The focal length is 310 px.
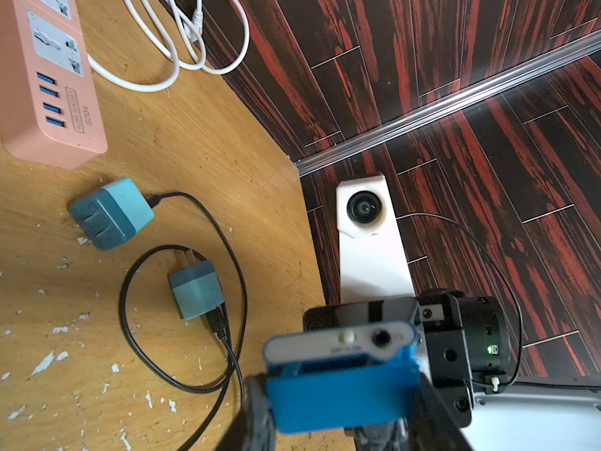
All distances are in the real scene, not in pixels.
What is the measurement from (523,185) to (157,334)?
30.42 inches

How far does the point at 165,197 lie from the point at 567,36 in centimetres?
96.1

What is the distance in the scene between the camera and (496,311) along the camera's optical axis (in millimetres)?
230

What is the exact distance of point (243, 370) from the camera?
0.380 metres

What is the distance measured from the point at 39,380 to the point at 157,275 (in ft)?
0.371

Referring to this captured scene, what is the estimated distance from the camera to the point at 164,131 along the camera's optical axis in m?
0.385

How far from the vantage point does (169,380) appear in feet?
0.924

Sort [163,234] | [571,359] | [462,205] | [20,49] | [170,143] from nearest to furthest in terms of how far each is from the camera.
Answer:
[20,49]
[163,234]
[170,143]
[571,359]
[462,205]

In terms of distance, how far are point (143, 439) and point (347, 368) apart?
23.1 cm

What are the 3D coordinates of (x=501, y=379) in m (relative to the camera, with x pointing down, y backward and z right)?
(0.118, -0.242, 0.166)

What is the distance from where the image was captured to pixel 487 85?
76.1 cm

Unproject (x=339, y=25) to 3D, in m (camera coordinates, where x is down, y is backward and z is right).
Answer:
(-0.355, -0.568, 0.076)

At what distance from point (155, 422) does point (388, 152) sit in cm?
75.8

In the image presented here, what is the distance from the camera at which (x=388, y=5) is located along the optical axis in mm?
548

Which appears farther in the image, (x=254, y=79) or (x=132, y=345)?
(x=254, y=79)

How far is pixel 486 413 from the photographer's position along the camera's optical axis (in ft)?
0.812

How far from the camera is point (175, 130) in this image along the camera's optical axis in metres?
0.404

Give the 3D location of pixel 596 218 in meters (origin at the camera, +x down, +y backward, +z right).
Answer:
(-0.015, -0.590, 0.633)

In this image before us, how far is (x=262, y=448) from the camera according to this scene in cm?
8.2

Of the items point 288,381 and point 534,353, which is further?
point 534,353

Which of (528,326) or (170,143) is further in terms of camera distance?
(528,326)

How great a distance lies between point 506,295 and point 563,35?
61.7 cm

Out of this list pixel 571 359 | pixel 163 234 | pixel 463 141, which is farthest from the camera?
pixel 463 141
